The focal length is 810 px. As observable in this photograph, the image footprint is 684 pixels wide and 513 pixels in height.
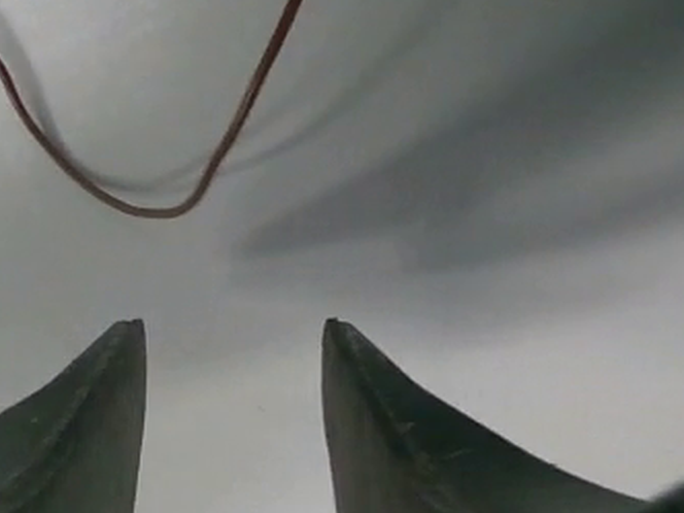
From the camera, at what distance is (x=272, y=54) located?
143 mm

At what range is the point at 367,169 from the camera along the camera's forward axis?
6.09 inches

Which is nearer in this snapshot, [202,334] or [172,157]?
[172,157]

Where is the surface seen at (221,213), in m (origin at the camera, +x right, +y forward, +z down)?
(-0.024, 0.159, -0.009)

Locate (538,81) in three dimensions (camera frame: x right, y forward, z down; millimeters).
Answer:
(34, 147, -31)

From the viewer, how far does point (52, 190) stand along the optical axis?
155 mm

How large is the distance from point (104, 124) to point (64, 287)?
3.9cm

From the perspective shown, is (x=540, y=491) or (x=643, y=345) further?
(x=643, y=345)

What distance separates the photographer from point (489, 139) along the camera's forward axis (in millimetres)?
152

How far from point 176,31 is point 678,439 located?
140 mm

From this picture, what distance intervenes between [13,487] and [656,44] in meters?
0.125

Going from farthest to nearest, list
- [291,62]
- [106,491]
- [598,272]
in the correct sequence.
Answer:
[598,272] → [291,62] → [106,491]

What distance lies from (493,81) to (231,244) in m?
0.059

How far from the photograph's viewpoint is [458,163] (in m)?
0.154

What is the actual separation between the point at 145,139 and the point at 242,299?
4.0 cm

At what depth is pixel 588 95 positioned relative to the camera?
0.488 feet

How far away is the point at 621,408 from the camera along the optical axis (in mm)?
184

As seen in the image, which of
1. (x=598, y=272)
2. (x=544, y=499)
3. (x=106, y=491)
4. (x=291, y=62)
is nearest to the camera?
(x=544, y=499)

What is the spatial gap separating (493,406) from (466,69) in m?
0.077

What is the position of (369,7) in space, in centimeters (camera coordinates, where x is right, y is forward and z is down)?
(0.5, 14.0, -4.3)

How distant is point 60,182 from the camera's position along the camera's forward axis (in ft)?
0.506

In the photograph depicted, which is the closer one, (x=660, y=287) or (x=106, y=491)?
(x=106, y=491)

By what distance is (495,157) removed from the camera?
154 millimetres
